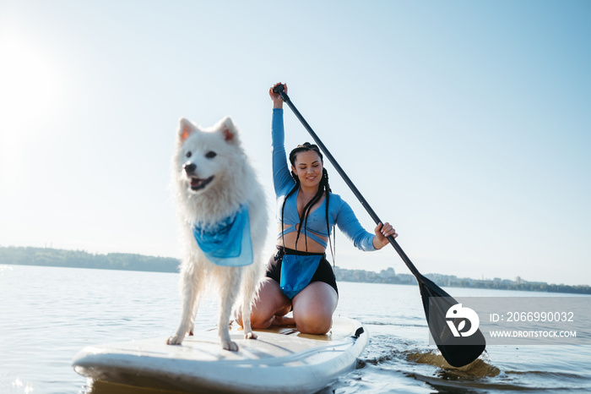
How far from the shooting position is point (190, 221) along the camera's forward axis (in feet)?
9.87

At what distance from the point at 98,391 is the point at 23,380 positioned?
0.97 meters

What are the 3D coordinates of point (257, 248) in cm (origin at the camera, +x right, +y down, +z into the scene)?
(-31, 41, 325)

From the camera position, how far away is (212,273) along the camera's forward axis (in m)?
3.12

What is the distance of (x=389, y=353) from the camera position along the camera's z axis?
5.57 meters

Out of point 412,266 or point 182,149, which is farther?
point 412,266

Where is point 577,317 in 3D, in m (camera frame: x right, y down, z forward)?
(10.24, 4.36, 14.80)

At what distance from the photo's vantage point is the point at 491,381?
4.17 metres

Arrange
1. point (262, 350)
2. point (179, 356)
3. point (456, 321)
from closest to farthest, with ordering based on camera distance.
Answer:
point (179, 356), point (262, 350), point (456, 321)

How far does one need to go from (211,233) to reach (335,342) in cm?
206

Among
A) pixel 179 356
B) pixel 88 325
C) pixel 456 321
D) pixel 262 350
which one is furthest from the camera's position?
pixel 88 325

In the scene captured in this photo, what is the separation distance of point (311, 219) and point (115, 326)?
4.26 metres

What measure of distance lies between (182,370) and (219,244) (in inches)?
33.0

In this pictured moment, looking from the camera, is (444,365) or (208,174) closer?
(208,174)

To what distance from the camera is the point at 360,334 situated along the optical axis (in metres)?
5.04

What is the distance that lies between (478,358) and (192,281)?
393 centimetres

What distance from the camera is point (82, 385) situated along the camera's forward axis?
3.21 m

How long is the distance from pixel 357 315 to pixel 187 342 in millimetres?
9488

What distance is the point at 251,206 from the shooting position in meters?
3.08

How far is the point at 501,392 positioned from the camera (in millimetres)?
3783

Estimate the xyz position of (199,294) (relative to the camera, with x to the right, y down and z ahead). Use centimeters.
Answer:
(-75, 76, 318)

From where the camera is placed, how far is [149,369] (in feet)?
8.25

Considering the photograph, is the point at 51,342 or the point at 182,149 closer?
the point at 182,149
